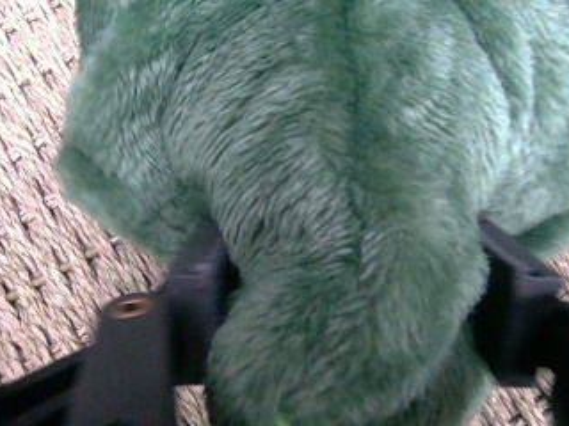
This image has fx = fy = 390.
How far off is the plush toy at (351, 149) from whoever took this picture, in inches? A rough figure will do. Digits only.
3
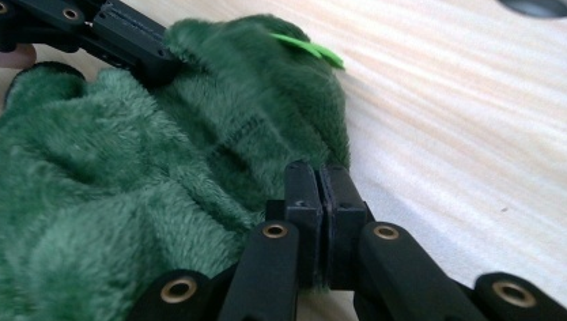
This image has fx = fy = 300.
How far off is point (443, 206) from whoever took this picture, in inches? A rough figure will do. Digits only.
5
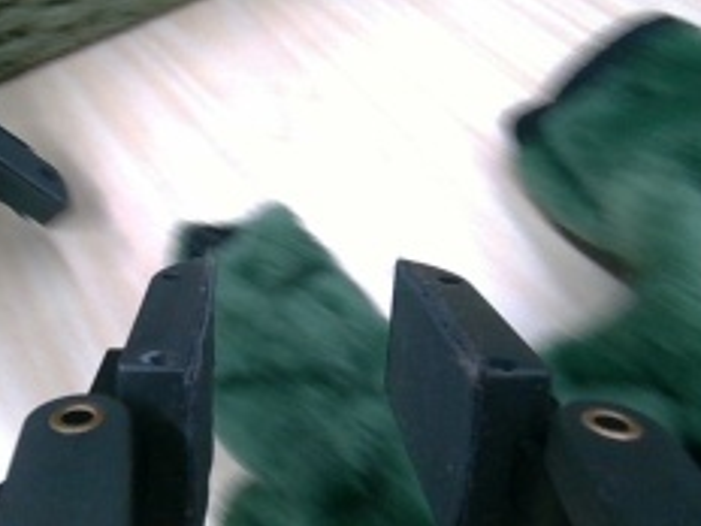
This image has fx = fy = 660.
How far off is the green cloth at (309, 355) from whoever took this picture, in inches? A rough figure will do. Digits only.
6
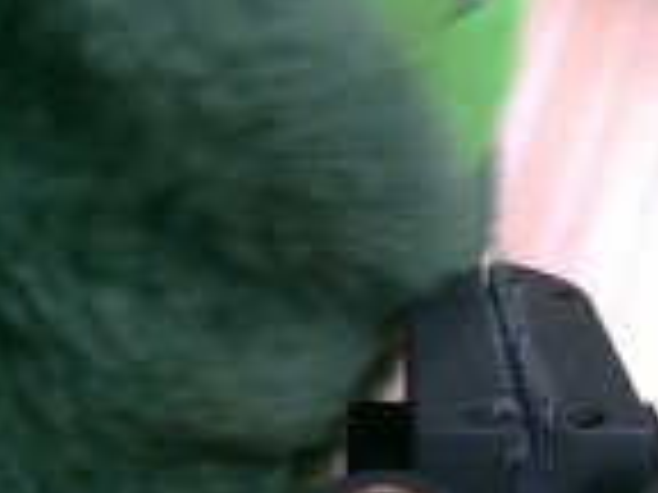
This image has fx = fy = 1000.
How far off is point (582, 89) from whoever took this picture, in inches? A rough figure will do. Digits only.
7
